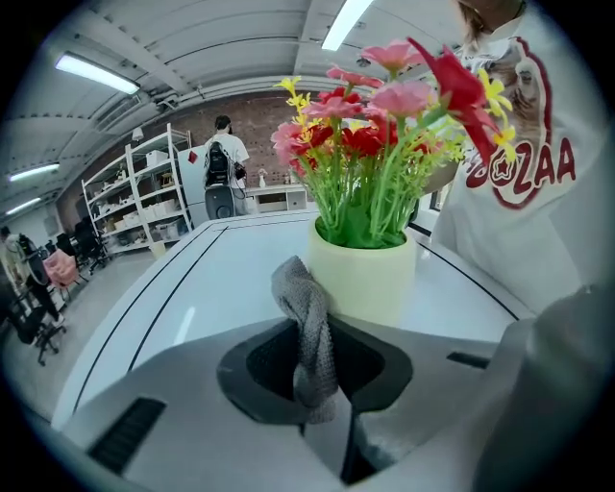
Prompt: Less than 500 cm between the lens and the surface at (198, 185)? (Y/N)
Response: Y.

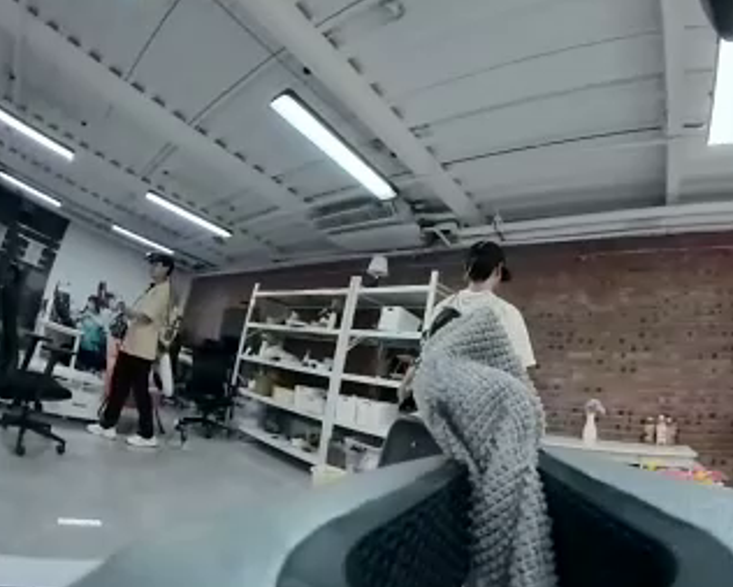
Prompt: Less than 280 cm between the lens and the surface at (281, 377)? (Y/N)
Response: N.

